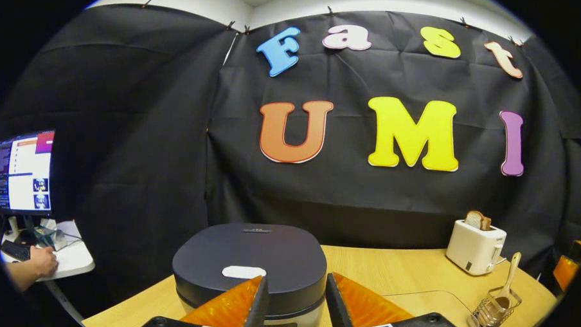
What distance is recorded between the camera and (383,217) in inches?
24.51

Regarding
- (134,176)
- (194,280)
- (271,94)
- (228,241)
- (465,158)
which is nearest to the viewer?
(194,280)

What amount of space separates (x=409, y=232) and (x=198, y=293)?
692 mm

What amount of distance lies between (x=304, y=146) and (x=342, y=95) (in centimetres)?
27.1

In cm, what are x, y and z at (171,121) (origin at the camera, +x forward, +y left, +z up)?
(79.1, 53.1, 22.8)

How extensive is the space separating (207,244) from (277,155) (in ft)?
1.861

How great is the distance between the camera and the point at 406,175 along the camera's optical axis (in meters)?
0.603

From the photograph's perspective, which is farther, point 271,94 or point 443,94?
point 271,94

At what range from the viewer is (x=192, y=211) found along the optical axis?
871 millimetres

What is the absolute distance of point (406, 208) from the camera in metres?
0.591

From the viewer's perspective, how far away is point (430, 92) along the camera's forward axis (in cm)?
57.3

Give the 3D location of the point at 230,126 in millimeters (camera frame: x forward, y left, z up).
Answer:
(886, 272, 195)

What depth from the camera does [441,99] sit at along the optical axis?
552 millimetres

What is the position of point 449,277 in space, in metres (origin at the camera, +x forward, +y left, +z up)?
(0.341, -0.437, -0.333)

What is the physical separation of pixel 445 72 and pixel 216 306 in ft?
3.091

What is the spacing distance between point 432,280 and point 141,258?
1.109 m

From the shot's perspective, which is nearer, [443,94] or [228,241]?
[228,241]

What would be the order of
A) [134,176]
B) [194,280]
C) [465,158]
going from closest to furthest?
[194,280] < [465,158] < [134,176]

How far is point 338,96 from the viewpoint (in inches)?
29.02

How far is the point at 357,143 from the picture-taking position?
68.5 centimetres

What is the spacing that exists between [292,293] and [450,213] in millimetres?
664

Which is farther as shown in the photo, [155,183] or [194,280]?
[155,183]

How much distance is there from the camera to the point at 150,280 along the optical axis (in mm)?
640
